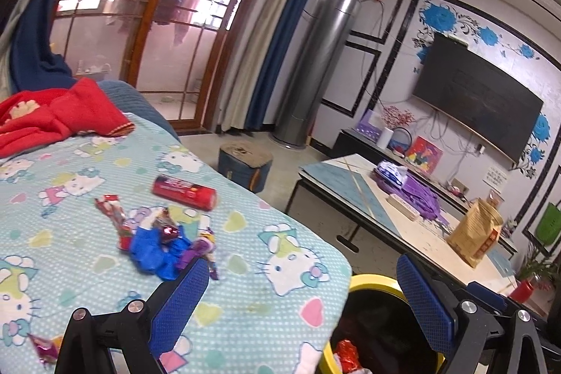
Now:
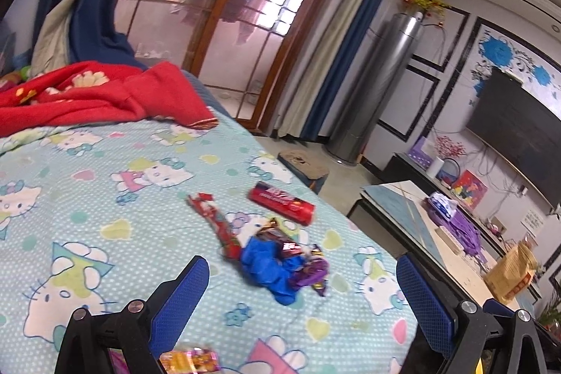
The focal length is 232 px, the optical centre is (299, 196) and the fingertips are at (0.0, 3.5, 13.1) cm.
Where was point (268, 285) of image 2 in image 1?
[154, 271]
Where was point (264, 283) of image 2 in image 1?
[149, 270]
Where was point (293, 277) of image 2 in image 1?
[180, 261]
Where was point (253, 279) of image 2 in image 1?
[140, 267]
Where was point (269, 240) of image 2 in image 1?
[153, 228]
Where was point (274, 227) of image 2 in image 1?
[163, 215]
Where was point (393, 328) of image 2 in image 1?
[301, 309]
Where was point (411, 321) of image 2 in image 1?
[332, 299]
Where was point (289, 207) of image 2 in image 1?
[187, 195]
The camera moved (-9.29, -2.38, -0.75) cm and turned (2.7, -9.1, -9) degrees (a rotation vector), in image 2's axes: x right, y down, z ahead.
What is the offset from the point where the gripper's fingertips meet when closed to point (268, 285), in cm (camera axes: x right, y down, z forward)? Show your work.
Same point in image 1: (154, 271)
Lens distortion: too large to triangulate
Estimated depth ≈ 21.7 cm
Right of the camera ≈ -3.1 cm
Down from the camera ≈ 8.9 cm
Offset = (right, down, depth) − fingertips = (-3.1, 8.9, 21.7) − (0.0, 3.5, 13.1) = (-3.1, 5.4, 8.6) cm
Is that point where the fingertips would close? no
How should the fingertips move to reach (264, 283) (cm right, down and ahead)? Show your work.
Same point in image 1: (149, 270)
Lens distortion: too large to triangulate
Estimated depth ≈ 20.7 cm
Right of the camera ≈ -3.3 cm
Down from the camera ≈ 8.3 cm
Offset = (right, down, depth) − fingertips = (-3.3, 8.3, 20.7) − (0.0, 3.5, 13.1) = (-3.3, 4.8, 7.6) cm
Is that point where the fingertips would close? no
